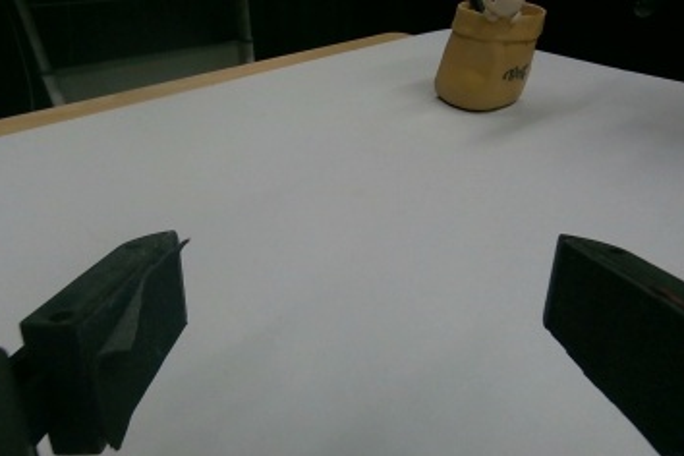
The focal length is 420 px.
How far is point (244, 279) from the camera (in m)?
0.209
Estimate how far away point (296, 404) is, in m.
0.157
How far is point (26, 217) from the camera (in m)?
0.248
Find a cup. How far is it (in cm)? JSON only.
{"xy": [487, 62], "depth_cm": 34.7}
